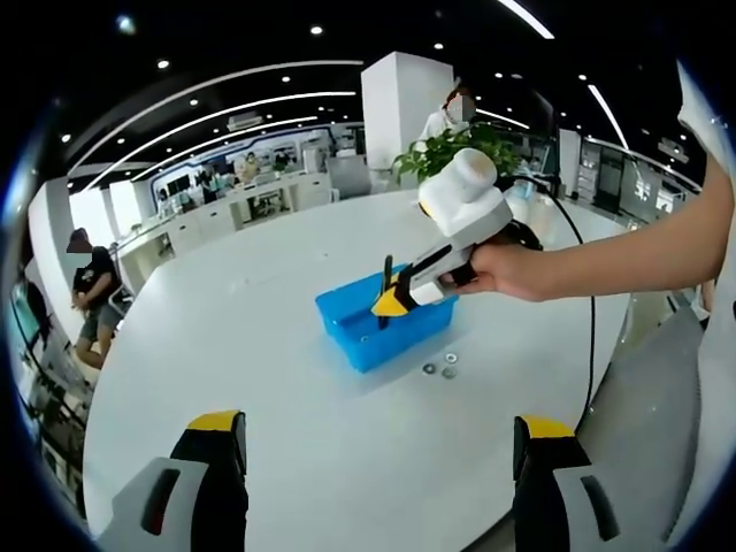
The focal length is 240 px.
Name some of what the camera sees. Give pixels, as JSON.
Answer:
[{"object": "potted plant", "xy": [460, 144]}, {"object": "blue container", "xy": [359, 334]}]

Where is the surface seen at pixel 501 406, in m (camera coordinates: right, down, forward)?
(0.134, 0.122, 0.233)

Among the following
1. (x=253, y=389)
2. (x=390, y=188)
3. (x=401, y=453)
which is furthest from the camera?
(x=390, y=188)

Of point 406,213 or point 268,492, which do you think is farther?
point 406,213

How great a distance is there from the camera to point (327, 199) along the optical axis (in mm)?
2330

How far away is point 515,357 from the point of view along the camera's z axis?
11.34 inches

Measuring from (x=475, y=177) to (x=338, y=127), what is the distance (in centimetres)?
515.1

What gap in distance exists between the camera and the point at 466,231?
19.0 centimetres

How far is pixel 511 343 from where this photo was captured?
309 millimetres

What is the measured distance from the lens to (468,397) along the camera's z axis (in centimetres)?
25.0

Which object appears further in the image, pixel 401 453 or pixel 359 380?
pixel 359 380

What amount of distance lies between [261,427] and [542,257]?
0.341 metres

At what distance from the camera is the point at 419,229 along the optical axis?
68.8 cm

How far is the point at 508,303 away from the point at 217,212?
2.450 m

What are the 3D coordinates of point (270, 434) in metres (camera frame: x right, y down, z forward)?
(-0.124, 0.150, 0.221)

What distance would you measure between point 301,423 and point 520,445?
0.230 meters

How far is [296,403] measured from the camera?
0.843 feet

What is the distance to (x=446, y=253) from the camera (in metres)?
0.254
